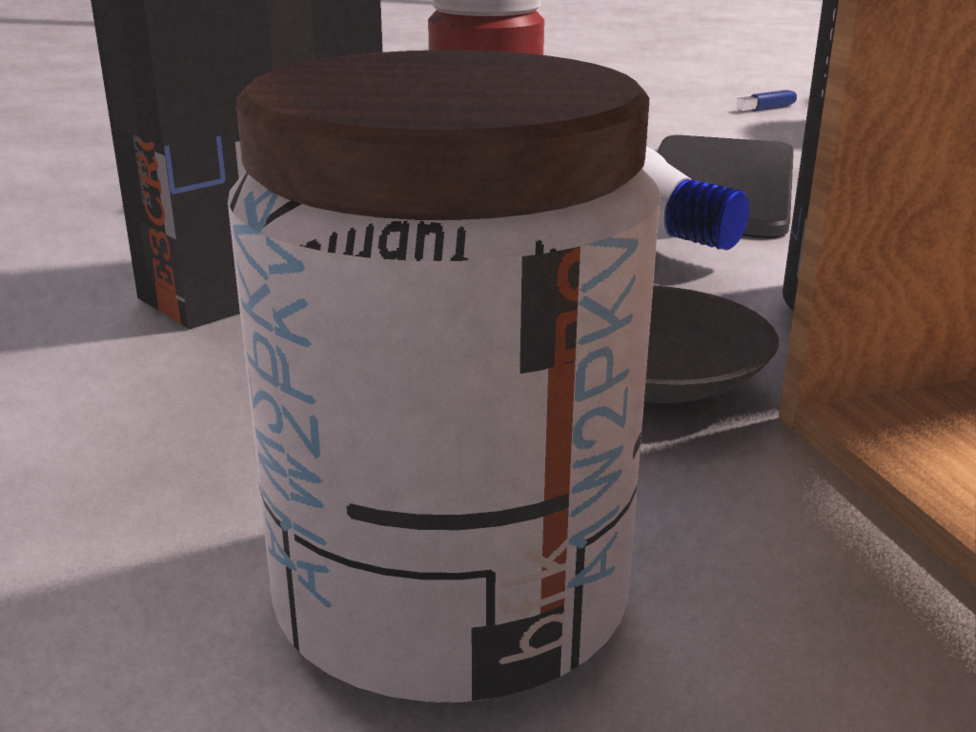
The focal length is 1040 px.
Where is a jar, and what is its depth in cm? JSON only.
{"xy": [446, 359], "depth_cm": 17.5}
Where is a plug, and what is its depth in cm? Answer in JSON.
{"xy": [766, 100], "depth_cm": 71.1}
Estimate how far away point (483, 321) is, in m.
0.173
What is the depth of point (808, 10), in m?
1.176
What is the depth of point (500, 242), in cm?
17.0
